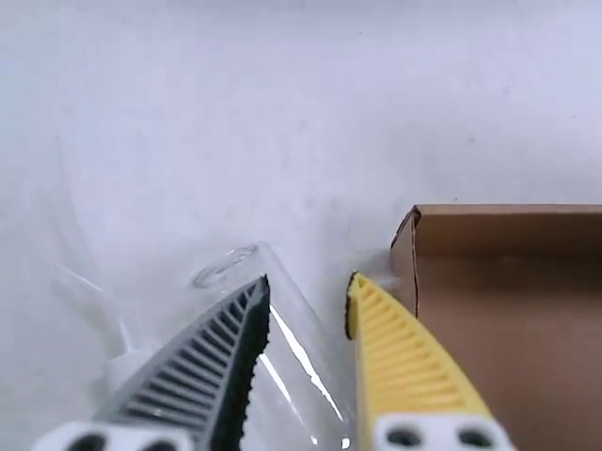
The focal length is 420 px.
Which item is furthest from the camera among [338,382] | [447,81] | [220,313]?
[447,81]

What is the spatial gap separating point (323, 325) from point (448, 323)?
0.060 m

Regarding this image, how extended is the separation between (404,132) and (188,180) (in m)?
0.137

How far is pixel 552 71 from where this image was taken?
28.3cm

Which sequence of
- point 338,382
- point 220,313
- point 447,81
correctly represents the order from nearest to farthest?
1. point 220,313
2. point 338,382
3. point 447,81

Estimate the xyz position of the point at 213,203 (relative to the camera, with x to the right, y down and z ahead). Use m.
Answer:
(-0.051, -0.014, 0.246)

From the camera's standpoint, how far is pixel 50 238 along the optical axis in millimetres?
241

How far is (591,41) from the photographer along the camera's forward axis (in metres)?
0.295

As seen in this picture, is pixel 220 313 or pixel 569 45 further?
pixel 569 45

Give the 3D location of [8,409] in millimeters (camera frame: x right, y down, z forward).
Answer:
(-144, 89, 207)

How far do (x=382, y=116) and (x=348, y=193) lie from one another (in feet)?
0.198

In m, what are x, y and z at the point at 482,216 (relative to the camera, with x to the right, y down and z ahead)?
(0.075, -0.004, 0.178)

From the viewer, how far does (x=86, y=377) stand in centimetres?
20.7

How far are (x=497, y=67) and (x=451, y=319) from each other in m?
0.183

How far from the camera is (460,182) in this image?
0.807 ft

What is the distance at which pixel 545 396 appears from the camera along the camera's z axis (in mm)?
189

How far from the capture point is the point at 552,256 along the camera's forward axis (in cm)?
21.6

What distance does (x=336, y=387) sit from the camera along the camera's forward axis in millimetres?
198

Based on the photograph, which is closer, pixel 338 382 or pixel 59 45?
pixel 338 382

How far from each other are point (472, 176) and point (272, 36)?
0.168m

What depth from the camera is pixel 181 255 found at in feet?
0.758

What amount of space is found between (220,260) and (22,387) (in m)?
0.114
